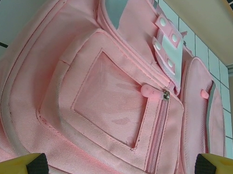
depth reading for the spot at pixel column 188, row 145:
0.23 m
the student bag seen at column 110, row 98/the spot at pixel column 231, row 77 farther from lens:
the spot at pixel column 231, row 77
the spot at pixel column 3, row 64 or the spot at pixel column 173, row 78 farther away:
the spot at pixel column 173, row 78
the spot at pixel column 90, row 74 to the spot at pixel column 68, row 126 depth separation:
0.04 m
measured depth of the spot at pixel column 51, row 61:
0.15 m
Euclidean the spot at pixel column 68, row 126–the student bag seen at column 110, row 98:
0.06 m
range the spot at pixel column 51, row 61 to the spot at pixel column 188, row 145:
0.19 m
